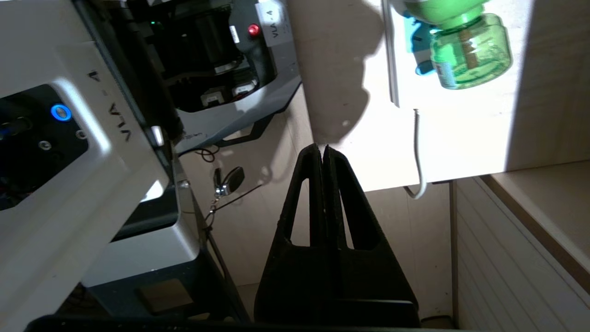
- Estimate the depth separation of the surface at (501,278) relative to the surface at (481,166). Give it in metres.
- Subtracting the depth of the surface at (481,166) from that of the surface at (501,278) gives 0.574 m.
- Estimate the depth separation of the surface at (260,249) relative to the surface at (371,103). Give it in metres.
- Subtracting the depth of the surface at (371,103) from that of the surface at (260,249) gives 1.285 m.
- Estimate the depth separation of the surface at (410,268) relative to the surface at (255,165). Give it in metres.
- Subtracting the depth of the surface at (255,165) from that of the surface at (410,268) gives 0.245 m.
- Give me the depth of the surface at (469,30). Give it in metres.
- Relative to the camera, the surface at (469,30) sits at a depth of 0.194 m.
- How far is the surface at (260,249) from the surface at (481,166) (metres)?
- The segment joining the surface at (260,249) and the surface at (481,166) has a length of 1.387 m.
